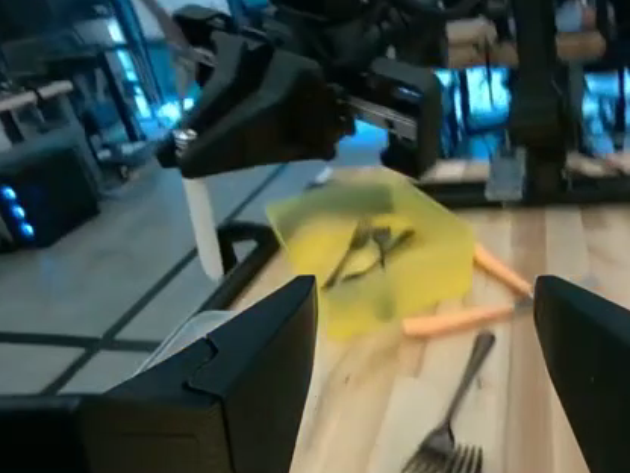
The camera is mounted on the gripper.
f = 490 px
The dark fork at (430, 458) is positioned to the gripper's right.
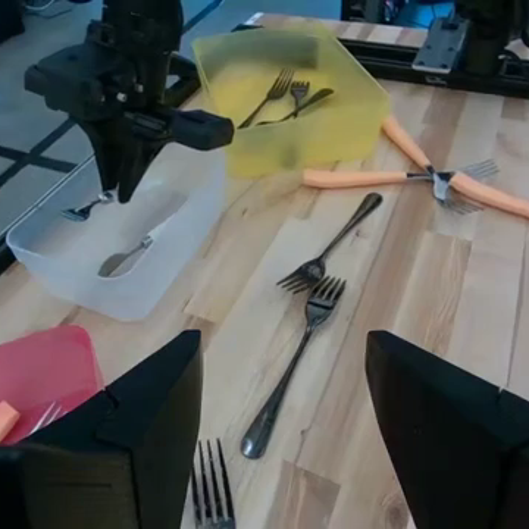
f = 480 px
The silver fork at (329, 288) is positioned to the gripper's right.
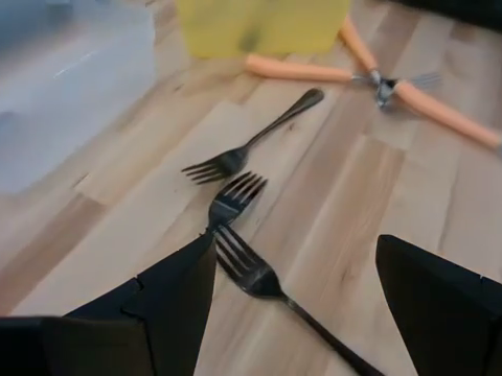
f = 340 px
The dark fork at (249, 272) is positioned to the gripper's left.
